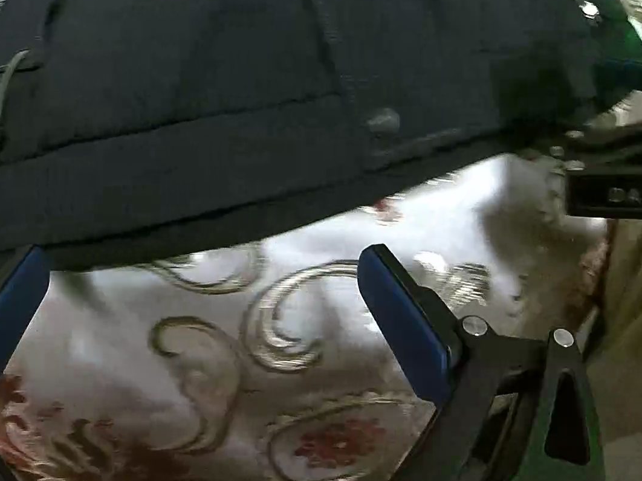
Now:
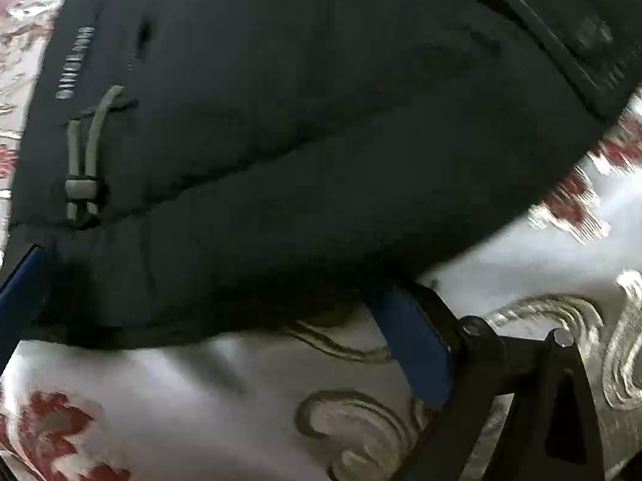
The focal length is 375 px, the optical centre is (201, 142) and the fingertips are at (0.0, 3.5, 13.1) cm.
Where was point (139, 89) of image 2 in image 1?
[44, 56]
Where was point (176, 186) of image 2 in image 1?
[67, 140]
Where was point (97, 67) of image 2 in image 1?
[8, 30]
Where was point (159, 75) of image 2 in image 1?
[63, 47]
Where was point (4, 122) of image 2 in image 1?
out of view
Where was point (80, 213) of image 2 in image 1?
out of view
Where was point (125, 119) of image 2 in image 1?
[28, 79]
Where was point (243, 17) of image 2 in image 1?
[142, 12]
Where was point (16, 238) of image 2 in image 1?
out of view
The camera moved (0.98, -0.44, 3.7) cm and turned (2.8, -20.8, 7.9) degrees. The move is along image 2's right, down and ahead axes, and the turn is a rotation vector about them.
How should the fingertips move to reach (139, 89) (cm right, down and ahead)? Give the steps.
Same point in image 1: (44, 56)
Lens distortion: too large to triangulate
Depth ≈ 15.3 cm
Right of the camera = (x − centre x) × depth ÷ focal length = (139 − 201) × 15.3 ÷ 375 = -2.5 cm
Down from the camera = (y − centre y) × depth ÷ focal length = (89 − 142) × 15.3 ÷ 375 = -2.2 cm
Offset = (right, down, depth) − fingertips = (-2.5, -2.2, 15.3) − (0.0, 3.5, 13.1) = (-2.5, -5.7, 2.2) cm
Between the fingers? no
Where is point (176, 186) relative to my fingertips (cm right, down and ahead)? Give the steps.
Same point in image 1: (67, 140)
Lens distortion: too large to triangulate
Depth ≈ 12.5 cm
Right of the camera = (x − centre x) × depth ÷ focal length = (176 − 201) × 12.5 ÷ 375 = -0.8 cm
Down from the camera = (y − centre y) × depth ÷ focal length = (186 − 142) × 12.5 ÷ 375 = 1.5 cm
Offset = (right, down, depth) − fingertips = (-0.8, 1.5, 12.5) − (0.0, 3.5, 13.1) = (-0.8, -2.0, -0.6) cm
Between the fingers? no
